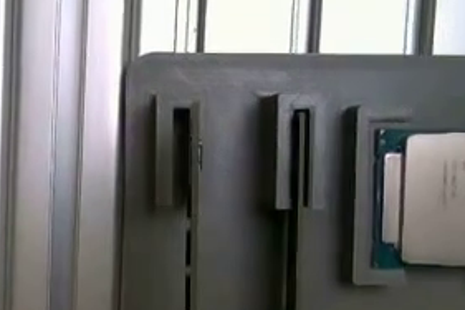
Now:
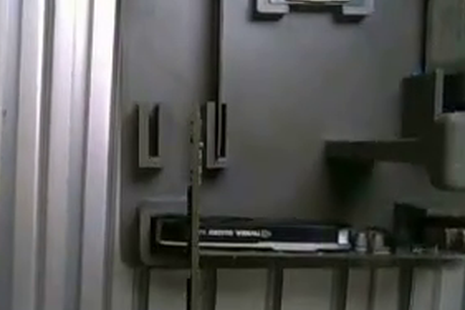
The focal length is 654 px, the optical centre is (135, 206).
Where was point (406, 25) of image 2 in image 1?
out of view
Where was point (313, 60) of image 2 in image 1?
out of view
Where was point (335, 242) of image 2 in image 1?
out of view
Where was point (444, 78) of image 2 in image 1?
out of view
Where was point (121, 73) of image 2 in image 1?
out of view
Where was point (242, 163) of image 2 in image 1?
out of view
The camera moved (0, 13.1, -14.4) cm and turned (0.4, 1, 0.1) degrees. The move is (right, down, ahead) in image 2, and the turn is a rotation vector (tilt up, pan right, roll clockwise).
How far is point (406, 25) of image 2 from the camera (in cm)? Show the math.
Same point in image 1: out of view, so can't triangulate
Depth by eye ≈ 36.9 cm
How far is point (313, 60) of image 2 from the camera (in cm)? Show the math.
Same point in image 1: out of view, so can't triangulate
Depth by eye ≈ 36.8 cm
